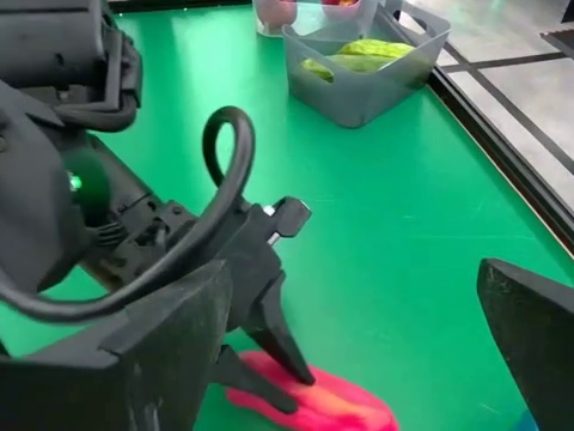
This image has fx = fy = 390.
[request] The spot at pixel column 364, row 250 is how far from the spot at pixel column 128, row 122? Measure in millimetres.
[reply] I'd say 240 millimetres.
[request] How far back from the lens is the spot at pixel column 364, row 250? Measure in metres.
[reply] About 0.367 metres.
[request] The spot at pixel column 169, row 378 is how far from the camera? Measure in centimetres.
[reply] The camera is 7.4 centimetres from the spot at pixel column 169, row 378.
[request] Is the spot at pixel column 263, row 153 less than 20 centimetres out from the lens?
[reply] No.
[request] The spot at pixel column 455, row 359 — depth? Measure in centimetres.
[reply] Estimated at 30.4 centimetres.
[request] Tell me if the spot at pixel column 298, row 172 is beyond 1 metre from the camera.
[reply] No.
